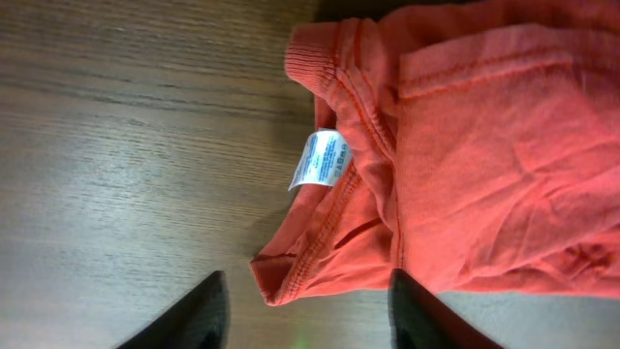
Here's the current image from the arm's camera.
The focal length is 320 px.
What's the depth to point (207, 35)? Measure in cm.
approx. 13.2 cm

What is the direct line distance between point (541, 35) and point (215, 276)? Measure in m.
approx. 0.126 m

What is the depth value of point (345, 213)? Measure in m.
approx. 0.166 m

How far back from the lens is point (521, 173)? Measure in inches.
approx. 5.0 in

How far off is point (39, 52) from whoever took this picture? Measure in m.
approx. 0.136 m

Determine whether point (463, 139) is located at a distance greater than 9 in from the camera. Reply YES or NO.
NO

